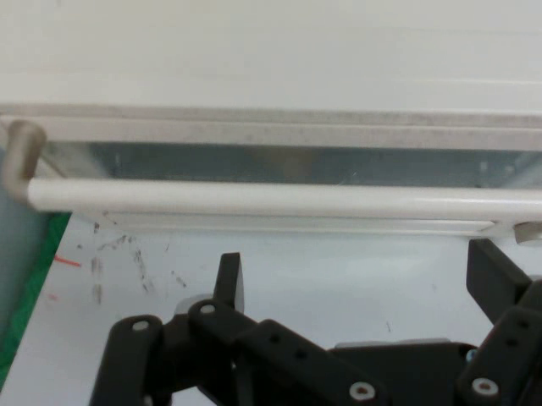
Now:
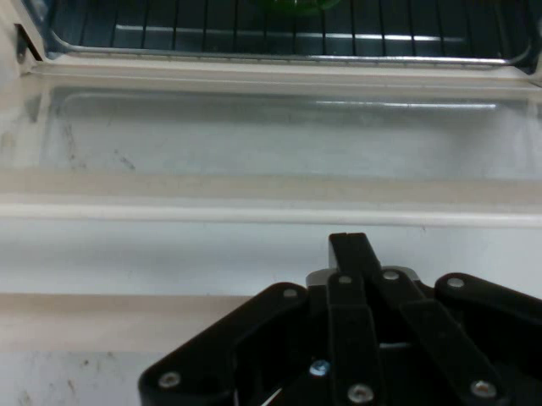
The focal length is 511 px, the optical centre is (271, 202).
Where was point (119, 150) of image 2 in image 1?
[174, 270]
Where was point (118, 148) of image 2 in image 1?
[174, 268]
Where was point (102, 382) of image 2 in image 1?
out of view
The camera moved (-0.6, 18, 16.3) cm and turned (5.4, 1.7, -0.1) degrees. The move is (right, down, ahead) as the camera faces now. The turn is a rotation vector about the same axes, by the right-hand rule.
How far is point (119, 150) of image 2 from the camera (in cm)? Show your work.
Same point in image 1: (174, 270)
Lens distortion: small
With the camera's turn undone = (174, 270) rotated by (-5.4, -1.7, 0.1) degrees = (156, 320)
Parallax in y = 320 - 150 = 170 px
Pixels from centre = 320 - 202 = 118 px
Depth = (focal length * move down - pixels from centre * move ahead) / parallax = (511 * 18 - 118 * 16.3) / 170 = (9198 - 1923.4) / 170 = 7274.6 / 170 = 42.8 cm
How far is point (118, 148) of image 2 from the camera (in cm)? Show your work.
Same point in image 1: (174, 268)
Lens distortion: small
With the camera's turn undone = (174, 268) rotated by (-5.4, -1.7, 0.1) degrees = (156, 318)
Parallax in y = 318 - 148 = 170 px
Pixels from centre = 318 - 202 = 116 px
Depth = (focal length * move down - pixels from centre * move ahead) / parallax = (511 * 18 - 116 * 16.3) / 170 = (9198 - 1890.8) / 170 = 7307.2 / 170 = 43.0 cm
